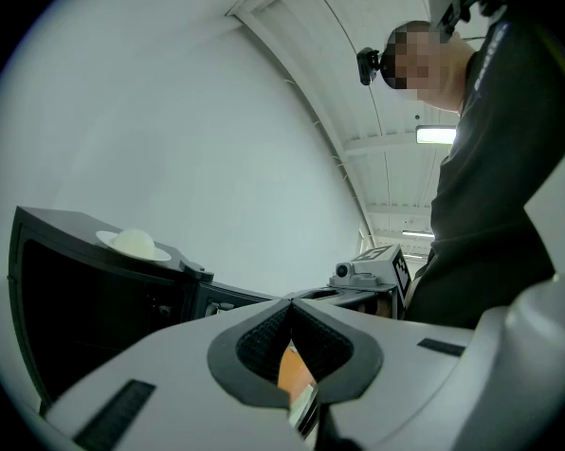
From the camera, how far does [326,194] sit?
67.24 inches

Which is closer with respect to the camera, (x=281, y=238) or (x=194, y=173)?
(x=194, y=173)

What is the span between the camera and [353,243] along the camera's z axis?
256.1cm

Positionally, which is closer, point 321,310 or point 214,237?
point 321,310

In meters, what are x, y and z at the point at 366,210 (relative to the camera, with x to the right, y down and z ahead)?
(1.826, -0.326, 2.840)

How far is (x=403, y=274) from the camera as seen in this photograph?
14.4 centimetres

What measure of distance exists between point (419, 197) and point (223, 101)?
3.183 metres

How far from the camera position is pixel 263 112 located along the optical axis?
92.9cm

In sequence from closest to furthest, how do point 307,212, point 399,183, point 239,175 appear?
point 239,175 < point 307,212 < point 399,183

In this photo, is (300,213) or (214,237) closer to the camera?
(214,237)

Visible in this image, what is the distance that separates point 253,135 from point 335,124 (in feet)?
4.050

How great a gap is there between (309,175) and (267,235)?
0.793 meters

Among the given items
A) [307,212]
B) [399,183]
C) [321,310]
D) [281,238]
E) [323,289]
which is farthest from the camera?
[399,183]

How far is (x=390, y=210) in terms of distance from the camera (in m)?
2.545

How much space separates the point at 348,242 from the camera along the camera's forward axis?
235.1cm

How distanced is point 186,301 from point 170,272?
0.066m

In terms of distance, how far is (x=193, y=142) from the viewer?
2.044 ft

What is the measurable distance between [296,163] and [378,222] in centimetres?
295.5

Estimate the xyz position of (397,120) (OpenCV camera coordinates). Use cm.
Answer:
(128.3, -119.4, 112.8)

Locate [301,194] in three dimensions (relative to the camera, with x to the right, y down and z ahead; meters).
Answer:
(0.183, -0.293, 1.332)

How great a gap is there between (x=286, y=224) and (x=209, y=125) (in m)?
0.881

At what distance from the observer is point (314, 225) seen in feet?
4.970

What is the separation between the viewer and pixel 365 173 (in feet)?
6.925
